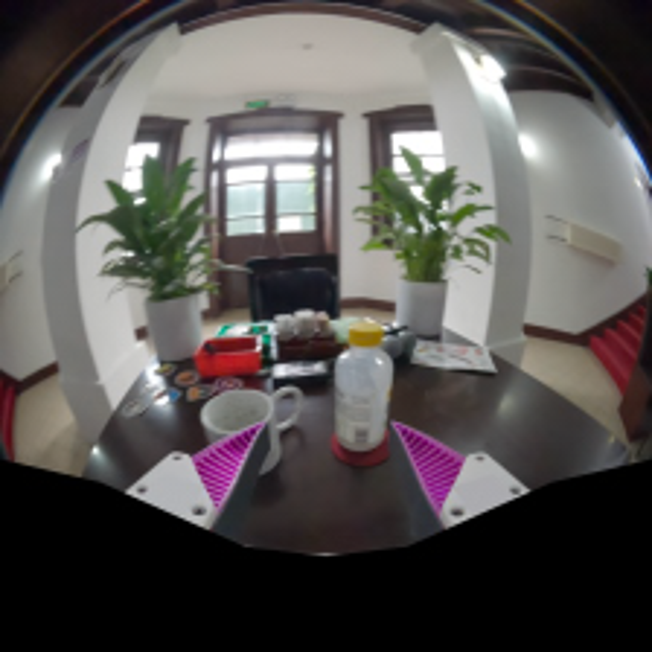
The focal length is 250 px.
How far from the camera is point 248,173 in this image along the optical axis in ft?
10.145

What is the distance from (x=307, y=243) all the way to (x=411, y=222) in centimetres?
316.3

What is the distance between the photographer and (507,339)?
1.261 meters

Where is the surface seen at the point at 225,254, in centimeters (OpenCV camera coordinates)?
(-148.8, -103.4, 344.0)

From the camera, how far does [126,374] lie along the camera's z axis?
1.103m

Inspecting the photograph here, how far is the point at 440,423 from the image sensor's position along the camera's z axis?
35.2 cm

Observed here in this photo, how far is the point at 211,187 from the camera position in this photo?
2.873 m

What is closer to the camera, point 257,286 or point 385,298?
point 257,286

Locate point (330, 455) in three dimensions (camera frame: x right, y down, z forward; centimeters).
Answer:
(0.5, 17.4, 30.8)

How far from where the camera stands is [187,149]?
8.202 ft

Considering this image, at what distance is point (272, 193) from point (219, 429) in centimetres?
364.8

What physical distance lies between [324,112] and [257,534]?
4.000 metres

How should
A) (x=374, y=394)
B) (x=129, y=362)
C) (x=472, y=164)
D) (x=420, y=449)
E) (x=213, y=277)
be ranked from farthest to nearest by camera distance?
(x=213, y=277)
(x=129, y=362)
(x=472, y=164)
(x=374, y=394)
(x=420, y=449)

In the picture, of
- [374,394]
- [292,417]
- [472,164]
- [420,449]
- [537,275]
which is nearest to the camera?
[420,449]

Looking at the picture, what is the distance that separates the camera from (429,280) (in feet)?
2.257

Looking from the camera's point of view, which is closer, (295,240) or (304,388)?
(304,388)

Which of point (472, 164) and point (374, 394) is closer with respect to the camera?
point (374, 394)

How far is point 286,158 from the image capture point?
10.179ft

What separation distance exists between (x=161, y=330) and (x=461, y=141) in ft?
5.567

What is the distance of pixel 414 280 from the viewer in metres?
0.700

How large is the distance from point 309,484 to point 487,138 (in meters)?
1.615

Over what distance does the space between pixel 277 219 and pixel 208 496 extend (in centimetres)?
377.5

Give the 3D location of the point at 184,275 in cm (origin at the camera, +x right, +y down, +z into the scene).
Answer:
(-35.3, -12.4, 55.5)
